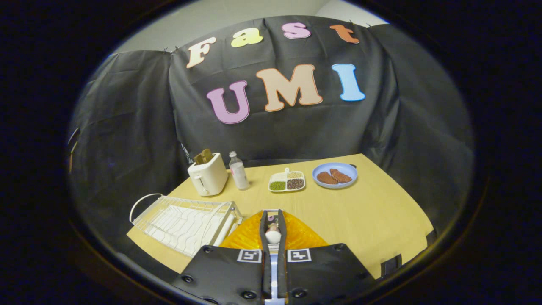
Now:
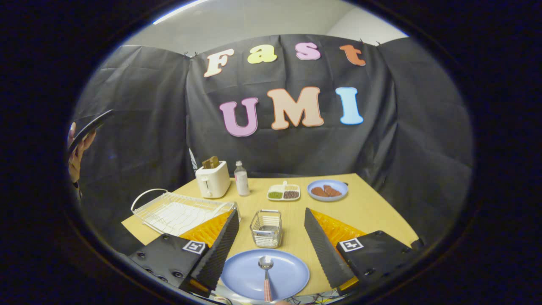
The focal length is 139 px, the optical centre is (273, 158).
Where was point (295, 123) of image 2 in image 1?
[291, 103]
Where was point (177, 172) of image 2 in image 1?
[172, 170]
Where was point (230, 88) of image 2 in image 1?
[216, 74]
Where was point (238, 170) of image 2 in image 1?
[233, 162]
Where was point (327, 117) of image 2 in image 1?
[325, 94]
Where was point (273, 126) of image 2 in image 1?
[267, 108]
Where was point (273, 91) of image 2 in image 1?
[263, 71]
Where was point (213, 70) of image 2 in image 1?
[195, 60]
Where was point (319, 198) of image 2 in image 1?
[326, 185]
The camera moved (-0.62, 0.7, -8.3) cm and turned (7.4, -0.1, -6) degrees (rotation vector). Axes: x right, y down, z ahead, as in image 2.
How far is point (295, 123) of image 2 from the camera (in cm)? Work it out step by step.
In image 1: (291, 103)
Lens distortion: too large to triangulate
Depth ≈ 88.6 cm
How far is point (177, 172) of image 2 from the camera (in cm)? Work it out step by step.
In image 1: (172, 170)
Lens distortion: too large to triangulate
Depth ≈ 92.5 cm
